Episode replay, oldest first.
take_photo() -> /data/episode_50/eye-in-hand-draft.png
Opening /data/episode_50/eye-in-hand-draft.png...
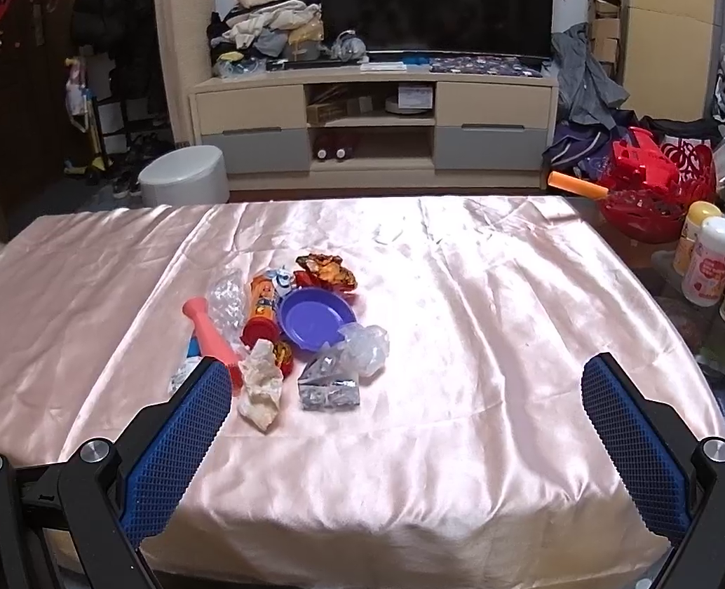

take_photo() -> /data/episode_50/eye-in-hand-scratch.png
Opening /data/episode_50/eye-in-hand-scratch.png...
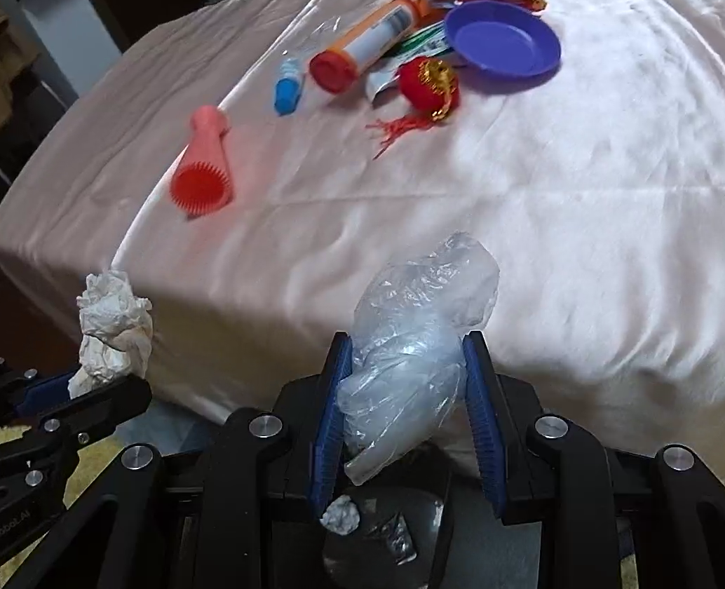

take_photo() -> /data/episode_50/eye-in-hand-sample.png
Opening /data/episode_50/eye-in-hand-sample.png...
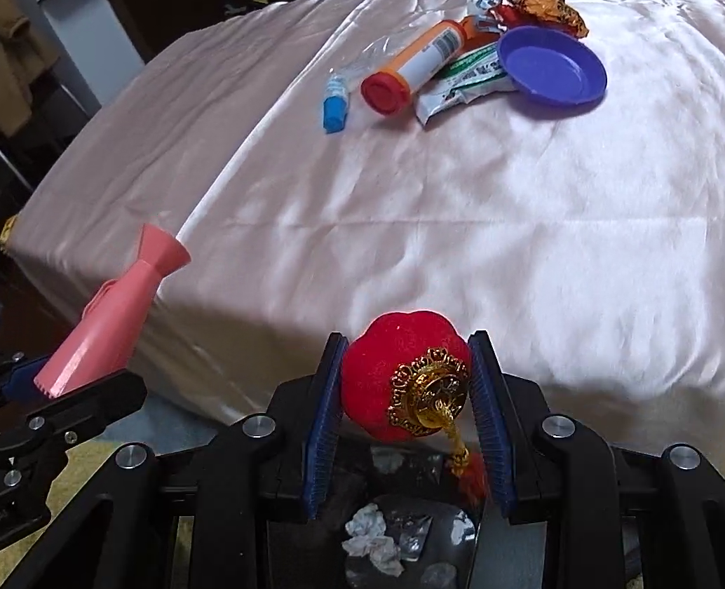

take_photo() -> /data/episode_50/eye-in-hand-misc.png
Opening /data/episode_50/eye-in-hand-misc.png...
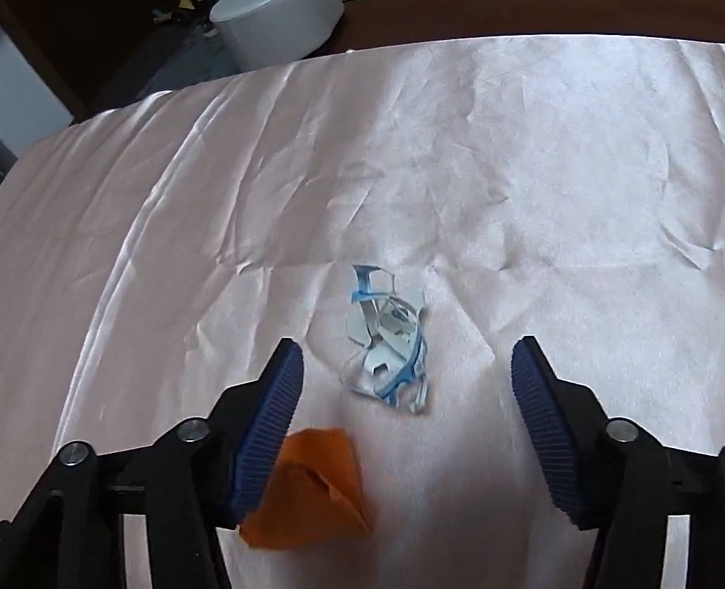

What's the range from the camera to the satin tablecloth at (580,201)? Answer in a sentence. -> The camera sees the satin tablecloth at (580,201) at a depth of 0.5 ft.
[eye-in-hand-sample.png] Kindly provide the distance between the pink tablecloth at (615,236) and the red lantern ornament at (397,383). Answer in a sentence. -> The actual distance between the pink tablecloth at (615,236) and the red lantern ornament at (397,383) is close to 0.5 ft.
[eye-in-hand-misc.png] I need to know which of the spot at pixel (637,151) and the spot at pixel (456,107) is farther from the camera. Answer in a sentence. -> Ranking the spot at pixel (637,151) and the spot at pixel (456,107) by depth, the farther comes out as the spot at pixel (456,107).
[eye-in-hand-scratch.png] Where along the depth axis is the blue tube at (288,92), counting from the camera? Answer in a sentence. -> The blue tube at (288,92) appears at a camera distance of 0.9 ft.
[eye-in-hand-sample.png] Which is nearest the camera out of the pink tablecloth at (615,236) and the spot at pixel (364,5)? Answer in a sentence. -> Between the pink tablecloth at (615,236) and the spot at pixel (364,5), the one more in the foreground is the pink tablecloth at (615,236).
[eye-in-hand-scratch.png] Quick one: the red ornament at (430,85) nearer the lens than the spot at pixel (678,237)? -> No
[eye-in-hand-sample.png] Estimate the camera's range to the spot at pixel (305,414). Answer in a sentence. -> In camera coordinates, the spot at pixel (305,414) has a depth of 0.3 ft.
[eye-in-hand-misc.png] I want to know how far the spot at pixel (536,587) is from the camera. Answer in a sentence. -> Looking through the camera, the spot at pixel (536,587) is about 0.3 ft away.
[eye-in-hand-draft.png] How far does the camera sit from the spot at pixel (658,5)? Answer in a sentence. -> From where the picture was taken, the spot at pixel (658,5) is about 4.0 ft away.
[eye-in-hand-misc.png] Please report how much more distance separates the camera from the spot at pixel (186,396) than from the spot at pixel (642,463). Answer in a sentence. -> The spot at pixel (186,396) is farther from the camera than the spot at pixel (642,463) by 0.4 ft.
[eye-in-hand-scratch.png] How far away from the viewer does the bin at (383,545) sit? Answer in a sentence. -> From the lens, the bin at (383,545) is about 1.5 ft away.
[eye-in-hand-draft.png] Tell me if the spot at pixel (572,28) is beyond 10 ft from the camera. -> No
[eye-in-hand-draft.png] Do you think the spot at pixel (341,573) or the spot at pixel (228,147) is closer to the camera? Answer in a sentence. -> The nearer to the camera, of the spot at pixel (341,573) and the spot at pixel (228,147), is the spot at pixel (341,573).
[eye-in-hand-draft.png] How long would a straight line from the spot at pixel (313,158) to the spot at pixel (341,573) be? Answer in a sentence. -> The distance from the spot at pixel (313,158) to the spot at pixel (341,573) is 5.4 ft.
